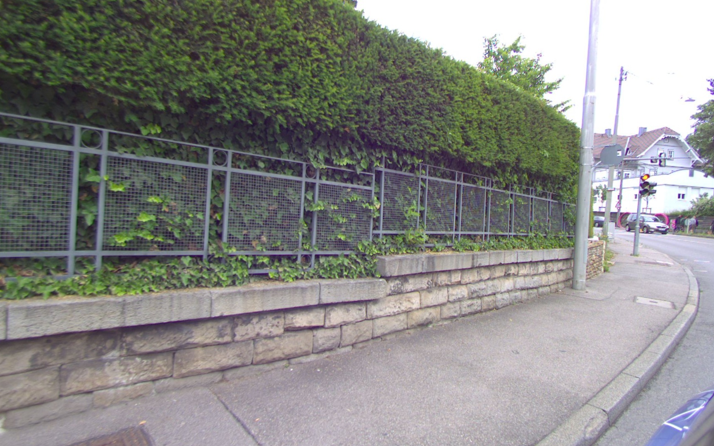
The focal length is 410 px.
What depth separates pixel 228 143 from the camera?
3315 mm

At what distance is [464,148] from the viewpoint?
17.3ft

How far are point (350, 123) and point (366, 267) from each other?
1.37m

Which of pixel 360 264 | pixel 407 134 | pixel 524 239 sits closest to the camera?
pixel 360 264

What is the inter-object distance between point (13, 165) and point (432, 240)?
4108mm

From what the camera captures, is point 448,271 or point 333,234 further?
point 448,271

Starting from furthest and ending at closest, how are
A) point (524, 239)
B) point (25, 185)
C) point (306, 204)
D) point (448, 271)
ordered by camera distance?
point (524, 239) > point (448, 271) > point (306, 204) > point (25, 185)

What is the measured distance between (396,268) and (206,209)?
1.98 metres

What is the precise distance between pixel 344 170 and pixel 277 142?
2.60 feet

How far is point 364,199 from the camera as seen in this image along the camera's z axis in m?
4.21

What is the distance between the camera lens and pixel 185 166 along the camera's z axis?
3126 millimetres

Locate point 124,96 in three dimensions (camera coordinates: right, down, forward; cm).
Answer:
(-155, -81, 269)

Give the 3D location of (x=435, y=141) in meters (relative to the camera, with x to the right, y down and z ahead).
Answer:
(0.92, -0.92, 4.81)

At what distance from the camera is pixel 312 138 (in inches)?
152

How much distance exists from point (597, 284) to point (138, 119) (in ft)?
29.0

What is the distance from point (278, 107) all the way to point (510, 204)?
167 inches

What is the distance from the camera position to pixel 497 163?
20.3 feet

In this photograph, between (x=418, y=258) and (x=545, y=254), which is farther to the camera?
(x=545, y=254)

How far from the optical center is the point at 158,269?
289 cm

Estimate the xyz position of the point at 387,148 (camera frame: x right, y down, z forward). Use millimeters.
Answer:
(326, -774, 4399)

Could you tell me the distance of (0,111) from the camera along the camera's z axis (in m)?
2.33

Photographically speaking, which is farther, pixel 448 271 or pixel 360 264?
pixel 448 271

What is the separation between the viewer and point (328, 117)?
3658 millimetres
